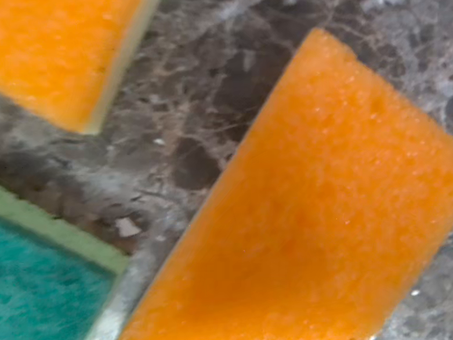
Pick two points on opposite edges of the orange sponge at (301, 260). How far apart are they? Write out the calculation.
True span ≈ 6.5 cm
Edge pixels: (209, 196), (386, 320)
Apparent span = √((386 − 209)² + (320 − 196)²) = 216 px
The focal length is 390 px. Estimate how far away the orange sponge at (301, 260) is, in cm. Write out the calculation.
Depth = focal length × true span / apparent span = 390 × 6.5 / 216 = 11.7 cm
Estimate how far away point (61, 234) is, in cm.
12.2
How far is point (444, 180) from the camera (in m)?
0.12
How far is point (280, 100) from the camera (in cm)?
10.9
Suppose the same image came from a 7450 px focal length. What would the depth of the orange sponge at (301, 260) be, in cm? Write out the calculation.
Depth = focal length × true span / apparent span = 7450 × 6.5 / 216 = 224.2 cm
